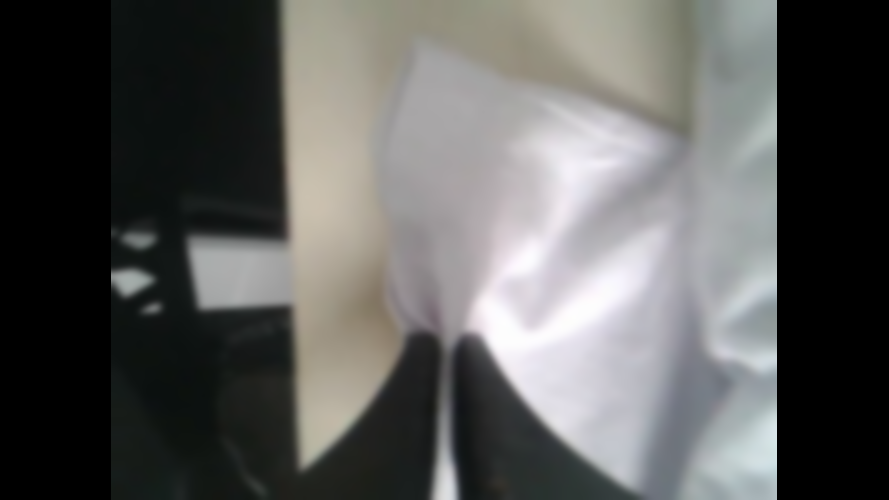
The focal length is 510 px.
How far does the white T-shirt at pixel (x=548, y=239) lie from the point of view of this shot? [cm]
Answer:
15.7 cm.
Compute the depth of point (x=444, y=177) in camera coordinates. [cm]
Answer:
15.7 cm.
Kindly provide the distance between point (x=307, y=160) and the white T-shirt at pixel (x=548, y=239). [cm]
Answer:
8.0 cm.
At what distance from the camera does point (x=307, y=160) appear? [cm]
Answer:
16.5 cm.
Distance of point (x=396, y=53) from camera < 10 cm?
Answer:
No.
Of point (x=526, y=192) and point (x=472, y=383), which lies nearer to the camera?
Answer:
Point (x=472, y=383).
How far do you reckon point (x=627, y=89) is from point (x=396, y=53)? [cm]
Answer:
7.3 cm.
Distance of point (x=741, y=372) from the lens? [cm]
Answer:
15.7 cm.
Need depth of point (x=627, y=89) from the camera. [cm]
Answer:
16.1 cm.
